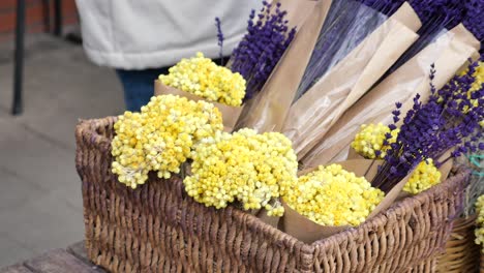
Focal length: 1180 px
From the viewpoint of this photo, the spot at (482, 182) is 1.44 m away.
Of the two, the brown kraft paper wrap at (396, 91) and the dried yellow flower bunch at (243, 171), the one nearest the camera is the dried yellow flower bunch.
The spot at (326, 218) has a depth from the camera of 1.25 m.
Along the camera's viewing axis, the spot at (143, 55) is 1.76 m out.
